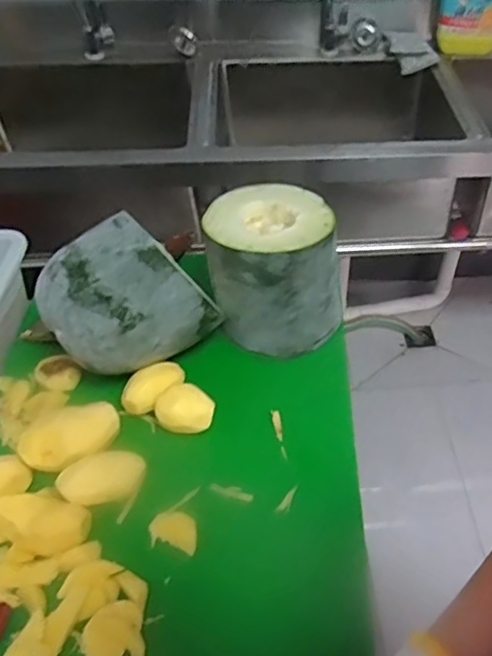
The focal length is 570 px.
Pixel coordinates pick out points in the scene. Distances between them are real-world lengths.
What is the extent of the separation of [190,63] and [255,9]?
225 mm

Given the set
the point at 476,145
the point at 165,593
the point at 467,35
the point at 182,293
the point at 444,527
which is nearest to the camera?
the point at 165,593

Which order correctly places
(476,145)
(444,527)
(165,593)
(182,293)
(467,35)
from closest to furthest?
(165,593)
(182,293)
(476,145)
(467,35)
(444,527)

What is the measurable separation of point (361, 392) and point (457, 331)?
448 mm

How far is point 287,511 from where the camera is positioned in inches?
22.43

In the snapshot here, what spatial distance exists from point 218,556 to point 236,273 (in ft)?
1.007

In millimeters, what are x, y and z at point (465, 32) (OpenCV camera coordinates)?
(575, -739, 1500)

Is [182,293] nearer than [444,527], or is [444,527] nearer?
[182,293]

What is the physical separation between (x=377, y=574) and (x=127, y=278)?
142.3 centimetres

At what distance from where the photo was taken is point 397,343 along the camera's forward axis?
1.934 metres

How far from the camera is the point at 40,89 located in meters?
1.608

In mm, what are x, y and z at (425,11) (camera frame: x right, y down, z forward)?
(483, -805, 1551)

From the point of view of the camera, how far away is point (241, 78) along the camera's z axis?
5.150 feet

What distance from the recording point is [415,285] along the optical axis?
2.106 m

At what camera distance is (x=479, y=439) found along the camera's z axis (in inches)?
69.34

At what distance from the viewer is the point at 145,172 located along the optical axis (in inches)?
50.01

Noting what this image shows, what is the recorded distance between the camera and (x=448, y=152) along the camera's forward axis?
45.42 inches

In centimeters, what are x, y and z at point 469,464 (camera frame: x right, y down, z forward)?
(74.7, 45.7, 175.4)

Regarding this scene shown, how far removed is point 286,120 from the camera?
5.357ft

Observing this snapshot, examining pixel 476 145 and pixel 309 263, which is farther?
pixel 476 145

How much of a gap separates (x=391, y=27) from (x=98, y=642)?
1.585 meters

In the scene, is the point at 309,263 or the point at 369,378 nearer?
the point at 309,263

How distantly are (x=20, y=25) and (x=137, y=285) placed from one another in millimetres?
1259
